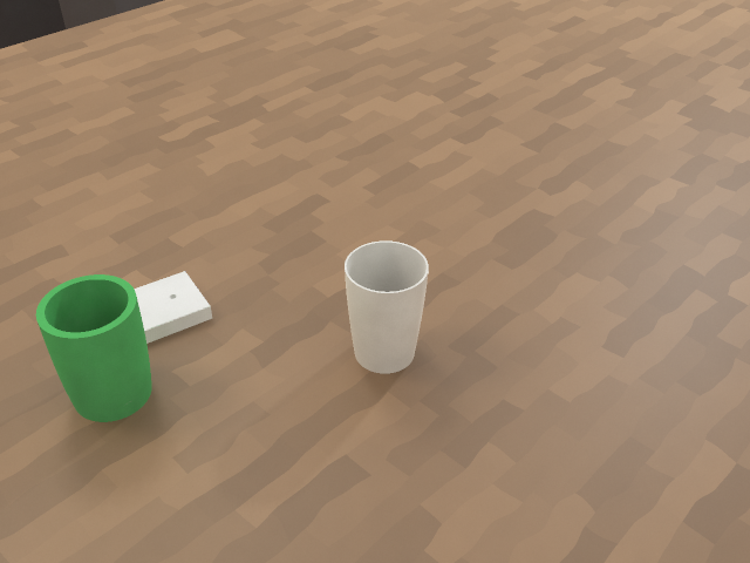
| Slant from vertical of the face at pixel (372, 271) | 4° |
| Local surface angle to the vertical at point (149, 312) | 90° |
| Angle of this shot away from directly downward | 51° |
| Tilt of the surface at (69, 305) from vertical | 0° |
